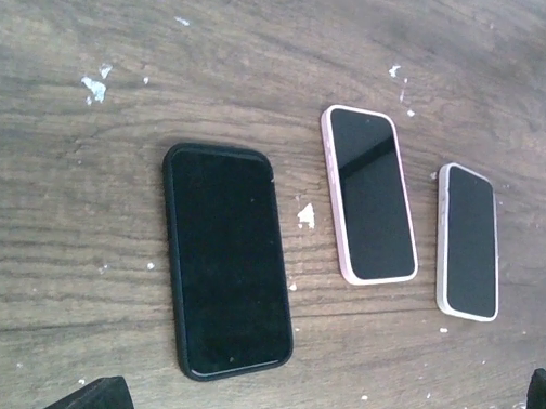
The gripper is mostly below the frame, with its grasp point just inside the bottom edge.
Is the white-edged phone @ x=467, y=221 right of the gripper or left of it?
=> right
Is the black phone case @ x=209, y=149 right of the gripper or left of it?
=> left
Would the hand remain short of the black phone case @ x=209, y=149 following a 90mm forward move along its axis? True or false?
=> True
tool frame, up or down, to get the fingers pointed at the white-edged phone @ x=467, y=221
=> down
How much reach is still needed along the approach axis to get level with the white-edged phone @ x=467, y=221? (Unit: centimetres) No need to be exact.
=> 32
